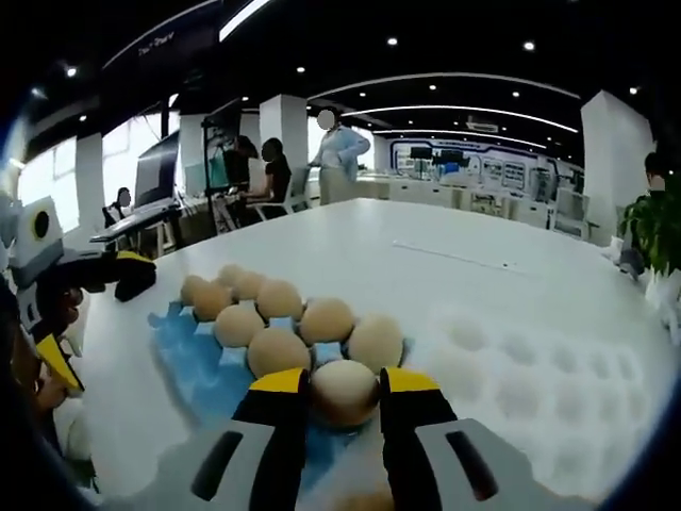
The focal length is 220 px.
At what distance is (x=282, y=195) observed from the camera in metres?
2.06

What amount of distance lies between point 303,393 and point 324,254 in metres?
0.35

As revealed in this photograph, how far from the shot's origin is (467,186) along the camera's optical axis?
2.37 m

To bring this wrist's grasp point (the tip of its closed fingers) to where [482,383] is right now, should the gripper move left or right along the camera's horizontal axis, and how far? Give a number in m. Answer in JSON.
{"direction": "right", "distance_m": 0.082}

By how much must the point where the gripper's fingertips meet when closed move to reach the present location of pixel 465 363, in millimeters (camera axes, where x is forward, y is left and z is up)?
(7, -77, -16)

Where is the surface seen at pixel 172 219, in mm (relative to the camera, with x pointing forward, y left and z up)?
(639, 630, 164)

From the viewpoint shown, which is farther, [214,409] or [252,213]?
[252,213]

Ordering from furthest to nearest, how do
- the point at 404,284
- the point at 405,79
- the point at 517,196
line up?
the point at 405,79, the point at 517,196, the point at 404,284

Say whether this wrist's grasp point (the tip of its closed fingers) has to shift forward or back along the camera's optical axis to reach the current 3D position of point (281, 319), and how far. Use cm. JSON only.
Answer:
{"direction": "forward", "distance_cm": 5.1}

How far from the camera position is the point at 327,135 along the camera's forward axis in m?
2.05

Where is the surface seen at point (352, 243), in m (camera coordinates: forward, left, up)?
(0.485, -0.018, 0.046)

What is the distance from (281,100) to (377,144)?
3142 mm

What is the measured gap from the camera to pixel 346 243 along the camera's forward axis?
485 millimetres

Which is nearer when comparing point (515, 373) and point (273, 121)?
point (515, 373)

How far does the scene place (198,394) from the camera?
107 mm

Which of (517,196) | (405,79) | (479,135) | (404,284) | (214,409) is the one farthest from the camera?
(479,135)

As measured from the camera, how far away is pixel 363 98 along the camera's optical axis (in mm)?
4302

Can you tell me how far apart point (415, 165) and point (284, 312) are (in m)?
6.16

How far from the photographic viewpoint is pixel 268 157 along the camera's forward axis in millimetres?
1972

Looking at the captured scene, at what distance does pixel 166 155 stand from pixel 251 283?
26.77 inches

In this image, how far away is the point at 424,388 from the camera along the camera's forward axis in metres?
0.08

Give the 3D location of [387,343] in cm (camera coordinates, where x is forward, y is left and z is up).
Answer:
(14.4, -3.0, -5.4)

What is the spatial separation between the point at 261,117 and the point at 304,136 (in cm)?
107.8

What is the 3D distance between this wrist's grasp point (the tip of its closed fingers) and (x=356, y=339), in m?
0.03

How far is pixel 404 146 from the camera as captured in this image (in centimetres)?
556.2

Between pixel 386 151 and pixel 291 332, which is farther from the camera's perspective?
pixel 386 151

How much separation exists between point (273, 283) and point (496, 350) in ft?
0.67
